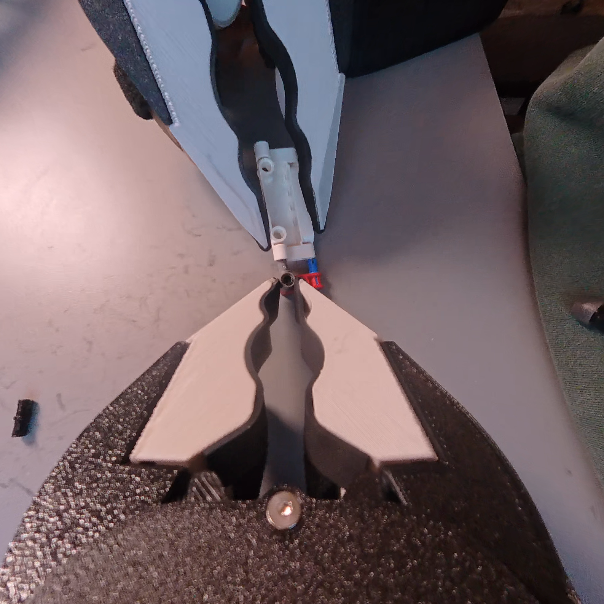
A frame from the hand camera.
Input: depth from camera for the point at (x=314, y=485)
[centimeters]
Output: Around 13.3 cm.
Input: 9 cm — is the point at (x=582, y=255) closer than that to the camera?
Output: Nope
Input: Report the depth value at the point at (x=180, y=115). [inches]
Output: Around 4.7 in.
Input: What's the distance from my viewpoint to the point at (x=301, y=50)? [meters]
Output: Around 0.121 m.
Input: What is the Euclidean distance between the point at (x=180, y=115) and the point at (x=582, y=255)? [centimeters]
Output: 18.4 cm or so.
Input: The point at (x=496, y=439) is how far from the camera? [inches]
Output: 5.8 in from the camera.
